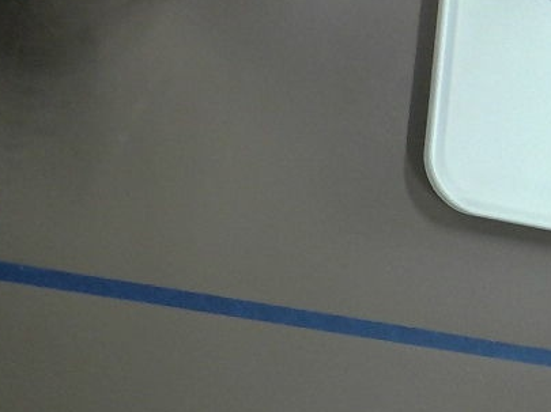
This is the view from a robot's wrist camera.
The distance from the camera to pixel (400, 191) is 15 inches.
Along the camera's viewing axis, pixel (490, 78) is 16 inches out.
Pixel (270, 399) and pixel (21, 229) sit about 6 inches from each other.
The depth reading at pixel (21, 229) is 13 inches.
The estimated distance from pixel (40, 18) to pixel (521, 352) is 13 inches.
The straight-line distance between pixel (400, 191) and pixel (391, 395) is 5 inches.
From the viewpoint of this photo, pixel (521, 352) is 15 inches away.
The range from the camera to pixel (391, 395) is 14 inches.
